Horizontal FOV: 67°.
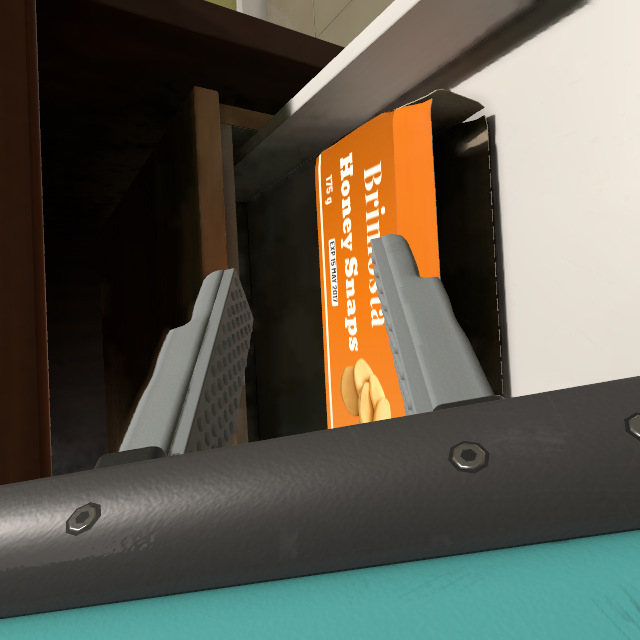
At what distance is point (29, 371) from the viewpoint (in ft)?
0.824

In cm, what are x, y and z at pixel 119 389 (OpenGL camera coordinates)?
(-30.0, -10.4, -72.1)

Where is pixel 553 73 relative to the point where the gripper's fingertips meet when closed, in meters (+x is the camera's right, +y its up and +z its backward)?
(0.124, 0.115, -0.096)

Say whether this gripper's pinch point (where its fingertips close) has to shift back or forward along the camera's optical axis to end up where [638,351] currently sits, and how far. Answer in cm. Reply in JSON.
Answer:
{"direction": "forward", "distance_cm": 6.6}

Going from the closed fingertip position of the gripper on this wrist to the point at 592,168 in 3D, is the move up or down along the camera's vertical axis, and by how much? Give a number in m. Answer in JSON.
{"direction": "up", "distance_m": 0.061}

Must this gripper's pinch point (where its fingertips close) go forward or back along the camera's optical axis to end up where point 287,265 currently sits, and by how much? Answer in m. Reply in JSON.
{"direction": "forward", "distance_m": 0.344}

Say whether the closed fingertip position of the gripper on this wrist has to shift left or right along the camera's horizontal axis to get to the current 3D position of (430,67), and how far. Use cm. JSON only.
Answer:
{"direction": "right", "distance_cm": 7.5}

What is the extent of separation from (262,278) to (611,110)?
383 mm

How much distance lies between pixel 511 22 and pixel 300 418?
0.362 metres

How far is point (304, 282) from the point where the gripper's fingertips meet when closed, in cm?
31.7

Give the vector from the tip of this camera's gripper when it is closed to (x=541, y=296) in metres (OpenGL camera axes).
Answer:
(0.122, 0.000, -0.105)

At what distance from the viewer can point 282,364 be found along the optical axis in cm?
51.1

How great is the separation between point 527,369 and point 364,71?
21.1cm

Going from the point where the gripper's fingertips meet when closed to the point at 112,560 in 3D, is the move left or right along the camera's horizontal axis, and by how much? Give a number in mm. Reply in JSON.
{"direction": "left", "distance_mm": 21}

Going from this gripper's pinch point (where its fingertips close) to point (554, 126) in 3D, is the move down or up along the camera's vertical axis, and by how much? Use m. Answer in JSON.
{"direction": "up", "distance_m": 0.087}

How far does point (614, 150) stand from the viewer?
22.5 centimetres

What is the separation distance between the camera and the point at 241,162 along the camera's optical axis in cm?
45.1

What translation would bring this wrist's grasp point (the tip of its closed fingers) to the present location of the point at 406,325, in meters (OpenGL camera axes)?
(0.022, -0.014, 0.047)

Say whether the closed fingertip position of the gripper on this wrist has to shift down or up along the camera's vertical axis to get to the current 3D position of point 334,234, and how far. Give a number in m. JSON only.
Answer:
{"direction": "up", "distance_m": 0.045}

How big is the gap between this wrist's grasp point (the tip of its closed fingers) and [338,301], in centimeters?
17.2
